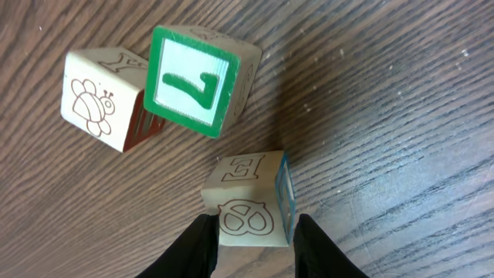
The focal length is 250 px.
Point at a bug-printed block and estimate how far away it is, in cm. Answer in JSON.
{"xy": [102, 107], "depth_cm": 9.4}
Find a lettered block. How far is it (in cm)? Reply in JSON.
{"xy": [248, 188], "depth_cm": 9.2}
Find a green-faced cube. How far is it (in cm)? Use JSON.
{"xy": [203, 62], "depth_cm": 7.7}
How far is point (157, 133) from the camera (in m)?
0.129
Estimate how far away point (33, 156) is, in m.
0.163
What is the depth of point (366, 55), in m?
0.092
